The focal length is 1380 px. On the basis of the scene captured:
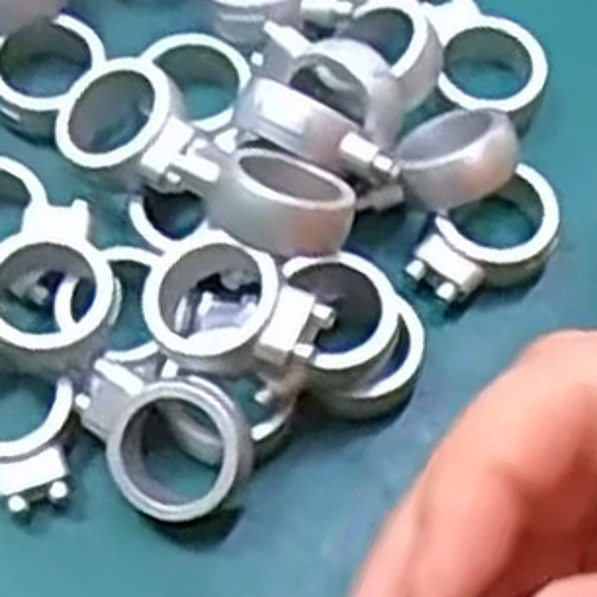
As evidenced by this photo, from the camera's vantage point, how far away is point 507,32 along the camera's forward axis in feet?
1.014

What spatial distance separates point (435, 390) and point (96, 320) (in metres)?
0.069

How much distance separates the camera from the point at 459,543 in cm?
19.6

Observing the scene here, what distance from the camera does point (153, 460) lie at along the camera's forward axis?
0.857 feet

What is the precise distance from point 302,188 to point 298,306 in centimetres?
3.0

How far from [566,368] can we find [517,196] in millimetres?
102

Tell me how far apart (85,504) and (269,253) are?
5.9 centimetres

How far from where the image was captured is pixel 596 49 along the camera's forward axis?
31.9 centimetres

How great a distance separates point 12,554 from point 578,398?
0.115 m

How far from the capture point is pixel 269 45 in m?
0.294

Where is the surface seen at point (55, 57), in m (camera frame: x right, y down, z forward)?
(-0.053, -0.052, 0.307)

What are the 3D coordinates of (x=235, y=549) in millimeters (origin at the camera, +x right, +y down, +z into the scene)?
(-12, 47, 257)

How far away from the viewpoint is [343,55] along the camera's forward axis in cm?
28.4

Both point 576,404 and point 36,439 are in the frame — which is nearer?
point 576,404

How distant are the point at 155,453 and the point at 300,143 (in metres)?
0.066

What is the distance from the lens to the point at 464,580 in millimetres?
196

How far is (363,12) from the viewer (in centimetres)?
30.3

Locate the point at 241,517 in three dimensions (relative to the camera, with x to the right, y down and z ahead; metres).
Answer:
(-0.011, 0.042, 0.260)

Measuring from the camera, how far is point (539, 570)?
22.8 centimetres

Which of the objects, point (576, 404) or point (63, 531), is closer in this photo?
point (576, 404)

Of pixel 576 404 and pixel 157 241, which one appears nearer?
pixel 576 404
